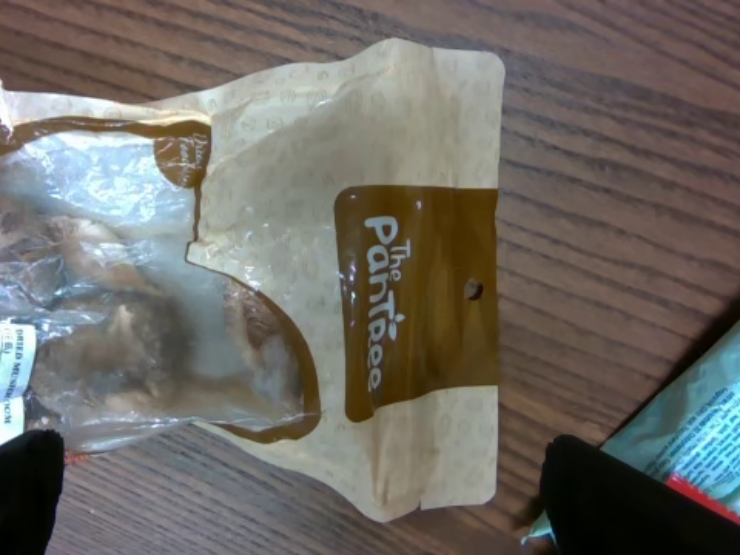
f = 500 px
the teal packet seen at (716, 432) from gripper fingertips = 14 centimeters.
